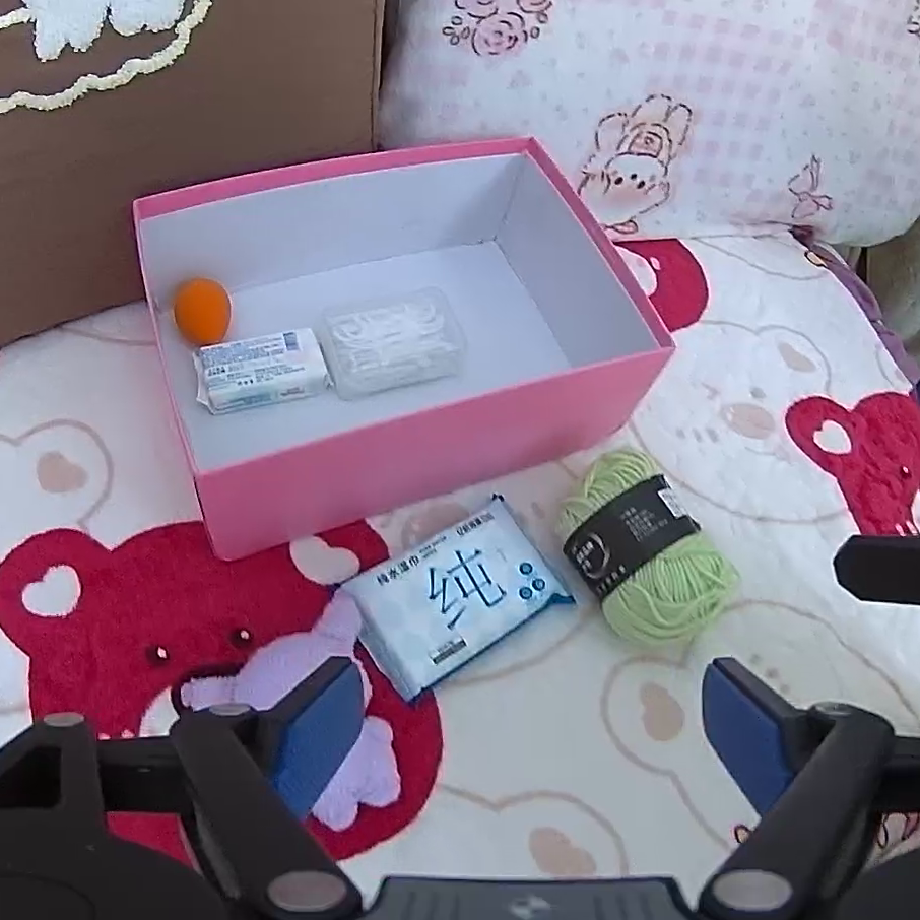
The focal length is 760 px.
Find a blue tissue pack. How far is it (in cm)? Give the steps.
Location: (442, 603)
Edge pixels: (421, 544), (485, 650)
Apparent span = √((485 - 421)² + (650 - 544)²) = 124 px
True span ≈ 7.3 cm
Distance from the camera = focal length × true span / apparent span = 760 × 7.3 / 124 = 44.7 cm
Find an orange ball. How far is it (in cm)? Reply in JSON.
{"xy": [204, 301], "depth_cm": 46.3}
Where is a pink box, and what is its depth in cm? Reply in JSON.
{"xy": [475, 222], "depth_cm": 56.7}
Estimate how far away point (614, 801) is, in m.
0.410
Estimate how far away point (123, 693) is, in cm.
36.8
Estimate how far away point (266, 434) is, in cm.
46.7
